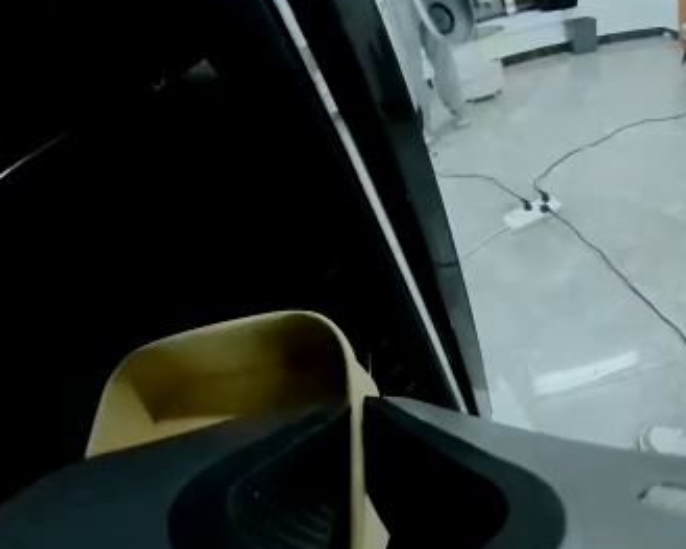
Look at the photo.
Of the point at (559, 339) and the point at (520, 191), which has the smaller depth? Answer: The point at (559, 339).
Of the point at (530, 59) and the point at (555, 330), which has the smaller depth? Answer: The point at (555, 330).
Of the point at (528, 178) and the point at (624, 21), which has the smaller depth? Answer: The point at (528, 178).
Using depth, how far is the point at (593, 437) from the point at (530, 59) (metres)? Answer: 2.97 m.
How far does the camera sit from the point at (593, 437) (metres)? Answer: 0.59 m.
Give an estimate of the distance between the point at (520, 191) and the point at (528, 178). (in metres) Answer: 0.10 m.
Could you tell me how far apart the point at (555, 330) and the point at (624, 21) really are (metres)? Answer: 3.22 m.
